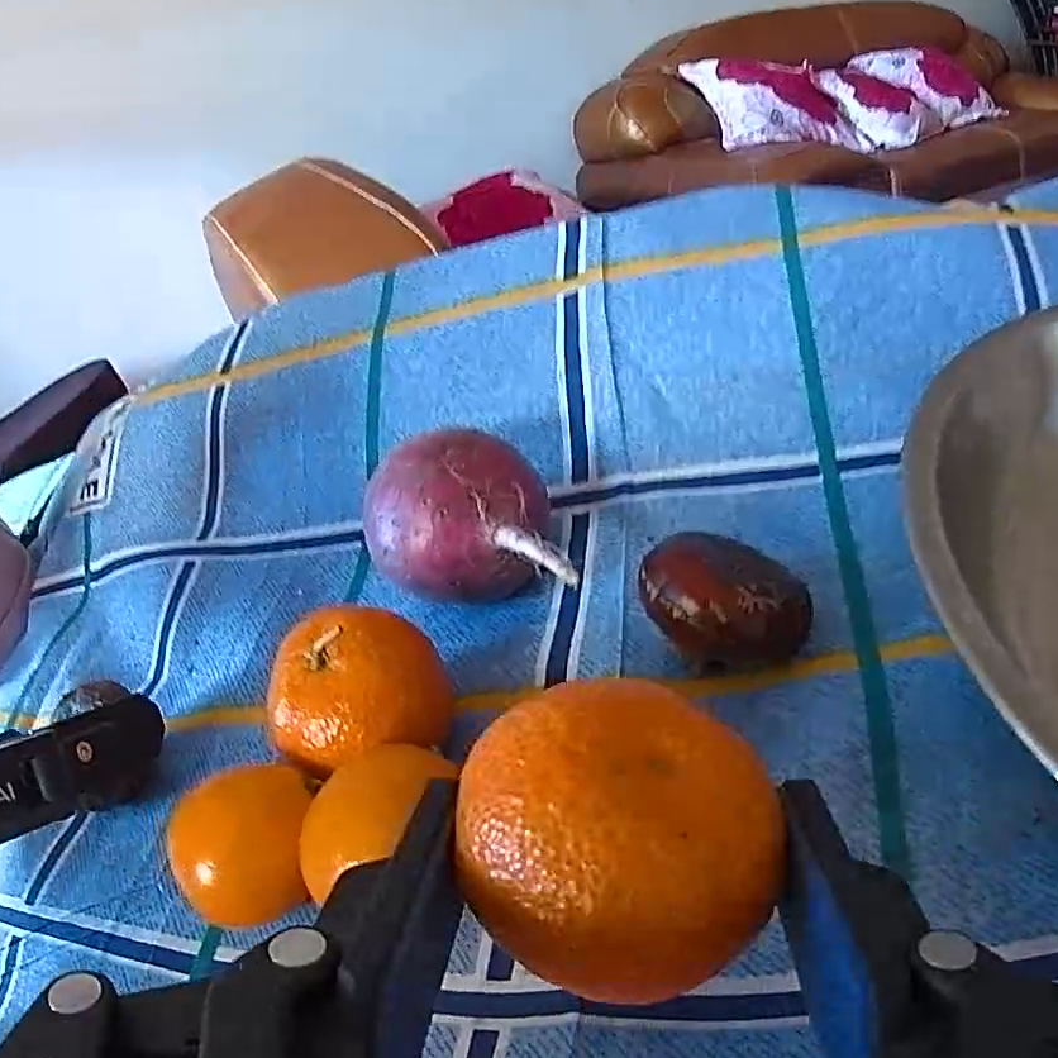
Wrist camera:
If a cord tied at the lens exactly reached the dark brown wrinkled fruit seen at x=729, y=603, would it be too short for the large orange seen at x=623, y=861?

no

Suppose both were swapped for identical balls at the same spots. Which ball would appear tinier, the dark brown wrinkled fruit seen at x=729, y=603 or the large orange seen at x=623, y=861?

the dark brown wrinkled fruit

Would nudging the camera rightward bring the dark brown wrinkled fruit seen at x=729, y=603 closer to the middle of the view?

yes

